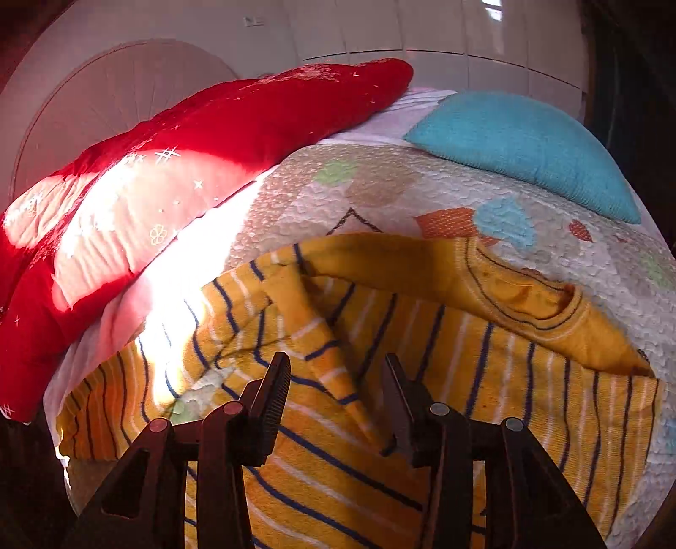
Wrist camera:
(1) How far into the scene is point 469,248, counting from the camera?
Solution: About 20.9 cm.
(2) Point 143,403: less than 30 cm from camera? (Y/N)
Solution: Y.
(3) For this image, is point 323,336 less than 10 cm away from the camera? (Y/N)
Solution: N.
(4) Let me know the depth of point 478,375.
Solution: About 14.1 cm.
(5) For the log: distance between point 469,248 and point 323,336?
Solution: About 15.0 cm.
